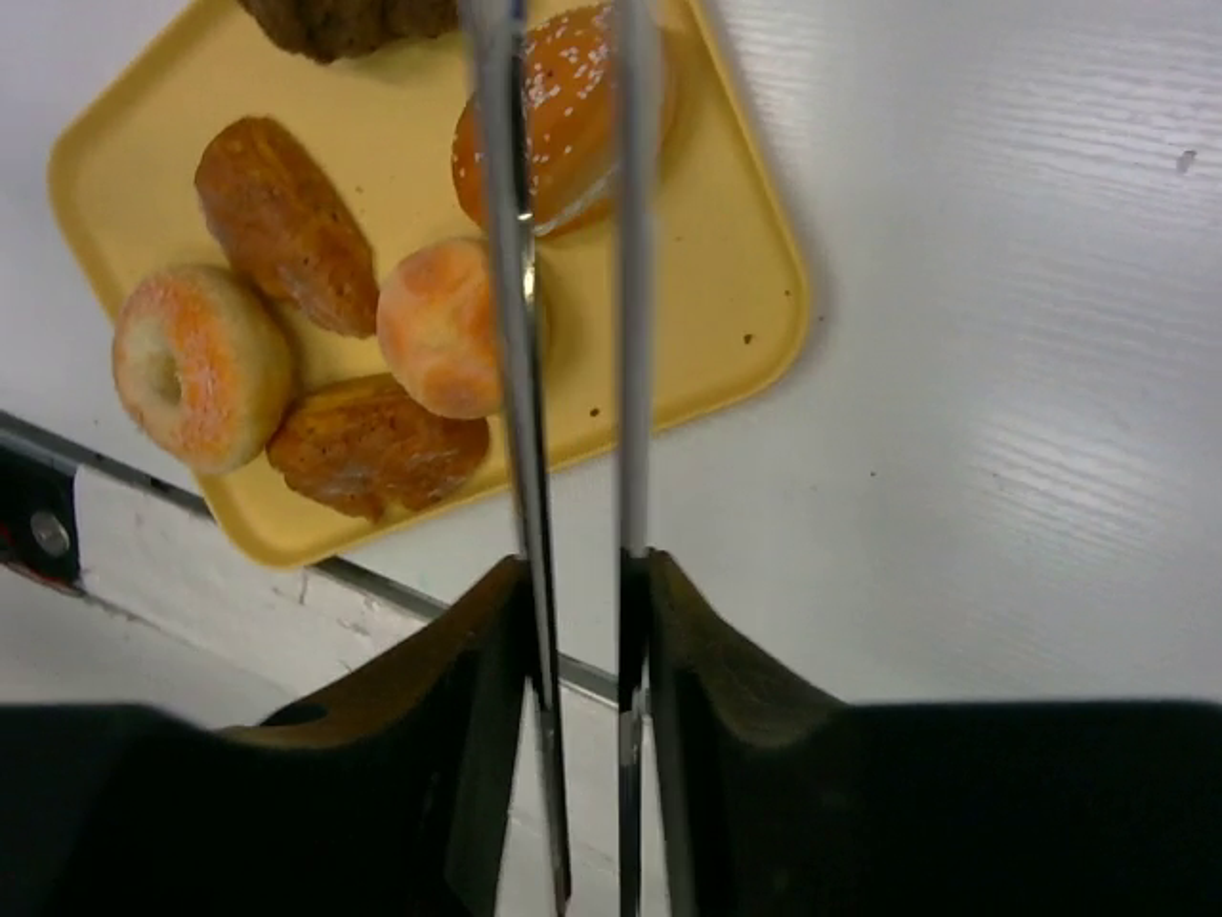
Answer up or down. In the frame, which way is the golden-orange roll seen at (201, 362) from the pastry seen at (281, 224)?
Down.
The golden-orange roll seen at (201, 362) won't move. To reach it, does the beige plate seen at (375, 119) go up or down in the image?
Down.
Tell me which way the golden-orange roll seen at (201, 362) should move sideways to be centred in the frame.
Right.
